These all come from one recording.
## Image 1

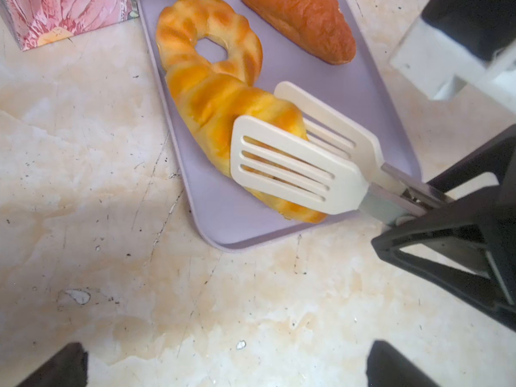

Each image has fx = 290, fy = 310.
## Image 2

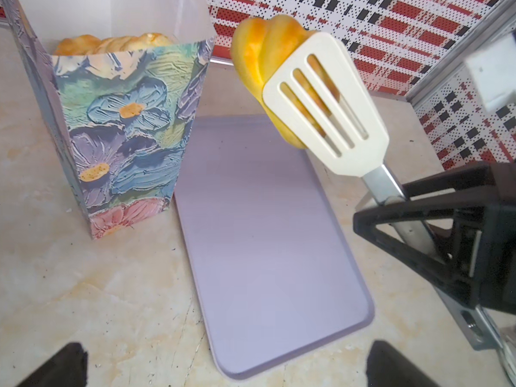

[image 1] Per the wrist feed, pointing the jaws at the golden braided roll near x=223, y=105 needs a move up.
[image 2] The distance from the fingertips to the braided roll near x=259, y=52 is 17.2 centimetres.
